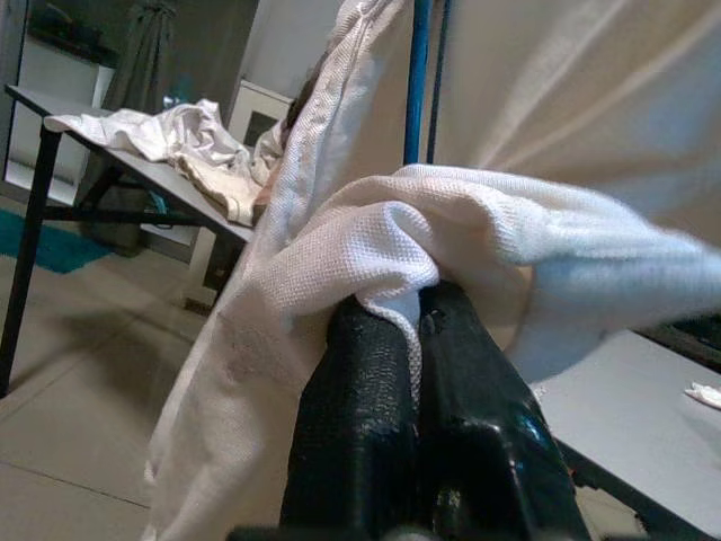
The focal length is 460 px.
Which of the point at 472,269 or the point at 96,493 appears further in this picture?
the point at 96,493

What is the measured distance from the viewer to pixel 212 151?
2.653 ft

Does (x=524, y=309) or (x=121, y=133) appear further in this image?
(x=121, y=133)

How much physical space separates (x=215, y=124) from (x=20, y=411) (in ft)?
2.398

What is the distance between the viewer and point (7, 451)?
2.854 ft

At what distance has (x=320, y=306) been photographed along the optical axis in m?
0.073

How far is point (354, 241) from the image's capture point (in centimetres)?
7.1

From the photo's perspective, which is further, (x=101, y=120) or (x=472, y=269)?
(x=101, y=120)

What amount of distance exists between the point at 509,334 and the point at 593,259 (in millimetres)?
20

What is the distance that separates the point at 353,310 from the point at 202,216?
57.1 cm

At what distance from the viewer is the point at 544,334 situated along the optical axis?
0.279 feet

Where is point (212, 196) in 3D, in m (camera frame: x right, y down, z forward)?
(-0.213, -0.106, 0.638)

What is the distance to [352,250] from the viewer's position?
70 mm

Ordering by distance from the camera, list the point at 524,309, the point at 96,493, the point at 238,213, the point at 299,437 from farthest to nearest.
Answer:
the point at 96,493 → the point at 238,213 → the point at 524,309 → the point at 299,437

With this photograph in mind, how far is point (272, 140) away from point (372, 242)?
2.595ft

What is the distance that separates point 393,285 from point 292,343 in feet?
0.077

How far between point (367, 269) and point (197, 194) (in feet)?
2.138

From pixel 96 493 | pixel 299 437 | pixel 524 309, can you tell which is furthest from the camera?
pixel 96 493

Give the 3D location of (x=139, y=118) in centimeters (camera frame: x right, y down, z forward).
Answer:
(-42.6, -29.1, 85.6)

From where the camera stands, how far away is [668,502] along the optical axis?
0.357 m

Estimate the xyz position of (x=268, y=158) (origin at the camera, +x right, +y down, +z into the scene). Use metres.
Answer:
(-0.172, -0.207, 0.824)

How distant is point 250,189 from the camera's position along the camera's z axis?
0.768 meters

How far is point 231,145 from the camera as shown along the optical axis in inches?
32.75
